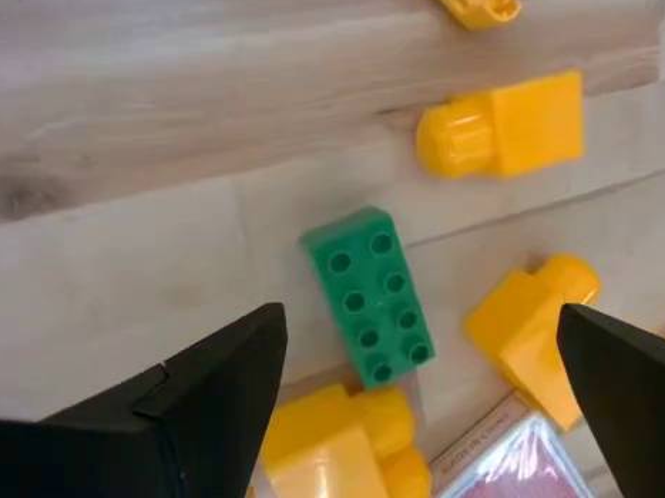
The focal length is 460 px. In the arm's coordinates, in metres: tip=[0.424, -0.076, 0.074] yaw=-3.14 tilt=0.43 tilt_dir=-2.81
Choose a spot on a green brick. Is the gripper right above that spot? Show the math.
Green brick: pixel (352, 246)
Going straight down, the gripper lands at: (348, 268)
Error right in the picture ≈ 0.002 m
Error up in the picture ≈ 0.008 m
Picture right, in the arm's axes = (cos(yaw), sin(yaw)) = (cos(-3.14), sin(-3.14)) = (-1.000, -0.002)
Picture up, in the arm's axes = (-sin(yaw), cos(yaw)) = (0.002, -1.000)
Move = error right * picture right + error up * picture up = 0.002 * (-1.000, -0.002) + 0.008 * (0.002, -1.000) = (-0.002, -0.008) m
New position = tip + move = (0.424, -0.076) + (-0.002, -0.008) = (0.422, -0.084) m
Distance to move = sqrt((-0.002)^2 + (-0.008)^2) = 0.008 m
Lined up (within 0.02 m)? 0.008 < 0.02, so yes
